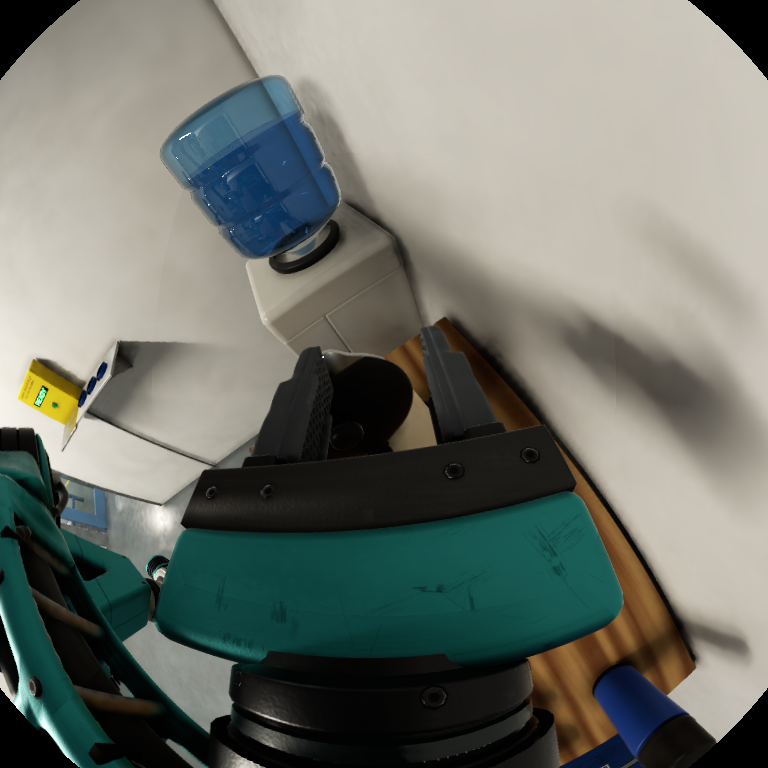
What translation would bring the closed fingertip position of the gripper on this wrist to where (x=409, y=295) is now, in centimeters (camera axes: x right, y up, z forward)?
(6.7, 20.3, 54.4)

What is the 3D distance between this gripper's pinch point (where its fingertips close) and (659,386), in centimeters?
23.6

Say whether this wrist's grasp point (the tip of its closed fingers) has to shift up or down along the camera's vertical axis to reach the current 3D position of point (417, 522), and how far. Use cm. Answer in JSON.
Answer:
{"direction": "down", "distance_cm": 3.9}

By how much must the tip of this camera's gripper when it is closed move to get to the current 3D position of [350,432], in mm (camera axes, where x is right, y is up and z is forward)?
(-17, -44, 36)

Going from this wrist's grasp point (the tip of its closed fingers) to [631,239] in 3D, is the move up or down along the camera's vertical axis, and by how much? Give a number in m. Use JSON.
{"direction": "up", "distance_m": 0.083}

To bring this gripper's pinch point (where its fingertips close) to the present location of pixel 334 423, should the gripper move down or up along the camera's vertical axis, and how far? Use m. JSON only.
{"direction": "down", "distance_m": 0.040}

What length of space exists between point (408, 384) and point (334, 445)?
0.236 ft

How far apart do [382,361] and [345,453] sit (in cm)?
9.0

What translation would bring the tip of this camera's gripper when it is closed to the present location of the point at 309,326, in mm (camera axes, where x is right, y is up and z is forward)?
(-157, 113, 468)

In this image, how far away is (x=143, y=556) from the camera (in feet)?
4.936

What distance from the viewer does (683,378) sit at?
0.140 meters

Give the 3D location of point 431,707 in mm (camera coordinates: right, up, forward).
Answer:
(6, -42, 21)

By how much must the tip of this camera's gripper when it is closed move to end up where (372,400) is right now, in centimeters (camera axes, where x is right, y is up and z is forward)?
(-0.3, -2.4, 5.5)

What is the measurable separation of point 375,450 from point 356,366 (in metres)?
0.106

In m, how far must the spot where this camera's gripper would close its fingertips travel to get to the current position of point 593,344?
0.224

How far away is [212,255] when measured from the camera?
0.829m

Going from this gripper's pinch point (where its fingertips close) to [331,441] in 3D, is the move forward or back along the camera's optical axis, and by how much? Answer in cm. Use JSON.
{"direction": "forward", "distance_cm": 3.8}

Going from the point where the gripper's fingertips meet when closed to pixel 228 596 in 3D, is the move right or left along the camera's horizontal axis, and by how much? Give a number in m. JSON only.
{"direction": "left", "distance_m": 0.025}

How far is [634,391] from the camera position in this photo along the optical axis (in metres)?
0.205

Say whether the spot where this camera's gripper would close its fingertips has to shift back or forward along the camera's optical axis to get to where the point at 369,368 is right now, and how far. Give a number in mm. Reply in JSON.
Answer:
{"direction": "forward", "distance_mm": 39}
